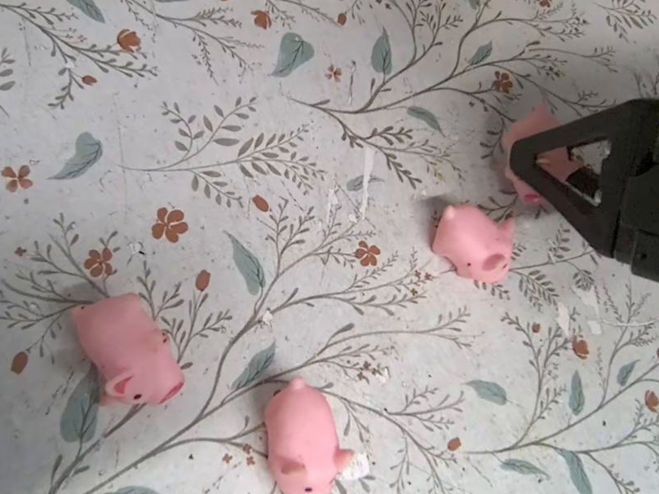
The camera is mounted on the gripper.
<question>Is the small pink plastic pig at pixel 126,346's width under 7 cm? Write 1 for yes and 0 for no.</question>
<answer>1</answer>
